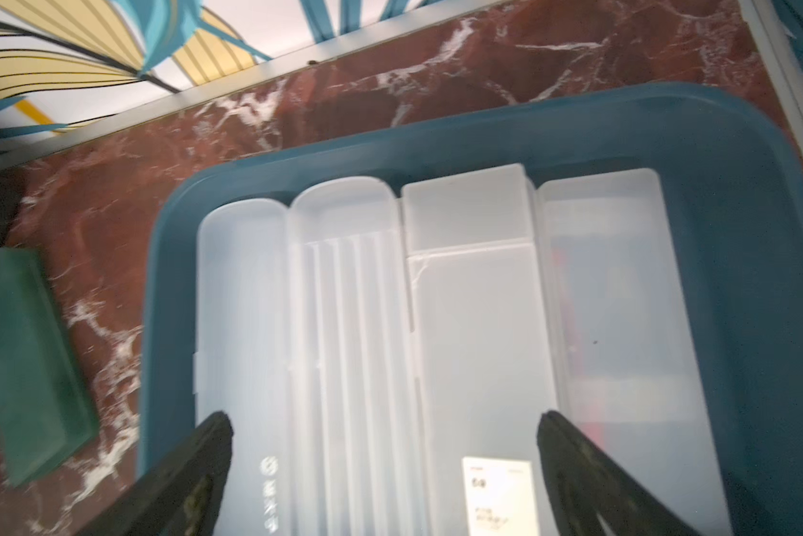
### Which way should you move, and how far in each direction, so you point directly at the blue plastic tray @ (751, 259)?
a) 0.183 m to the right / 0.009 m up
b) 0.183 m to the left / 0.009 m up
a

### How far does the hand need to go straight ahead to be even with the frosted white translucent cases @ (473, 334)?
a) 0.046 m
b) 0.129 m
c) 0.077 m
c

### Operator question: how far should I jog the arm left/right and up/down to center on the white paper label?
a) 0.058 m to the left / 0.089 m up
b) 0.058 m to the right / 0.089 m up
c) 0.058 m to the left / 0.089 m down
d) 0.058 m to the right / 0.089 m down
d

